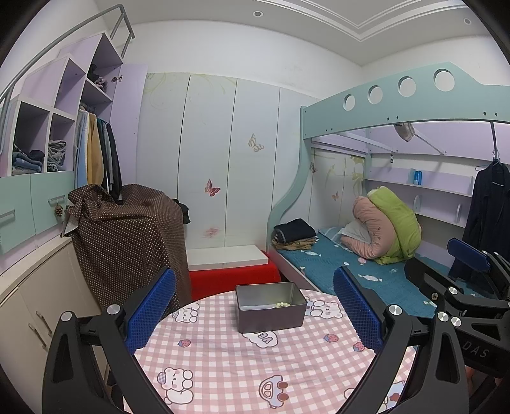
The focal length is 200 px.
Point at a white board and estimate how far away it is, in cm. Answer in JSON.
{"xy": [255, 107], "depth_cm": 152.5}
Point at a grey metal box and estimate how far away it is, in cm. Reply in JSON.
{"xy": [257, 314], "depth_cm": 35.7}
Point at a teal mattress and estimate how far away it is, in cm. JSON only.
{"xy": [326, 256], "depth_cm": 144.7}
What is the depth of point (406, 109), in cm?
66.9
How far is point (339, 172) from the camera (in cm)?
190.6
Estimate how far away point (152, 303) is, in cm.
8.0
